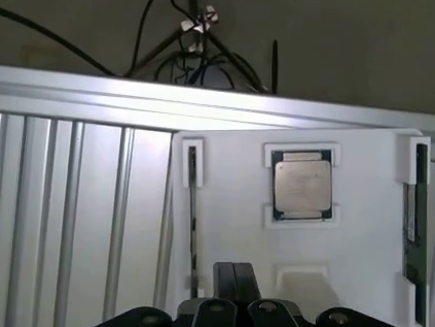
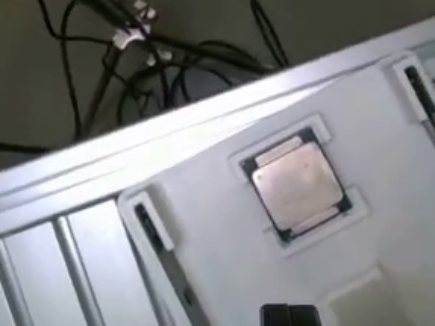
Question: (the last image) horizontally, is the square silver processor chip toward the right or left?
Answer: right

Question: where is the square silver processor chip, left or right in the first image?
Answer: right

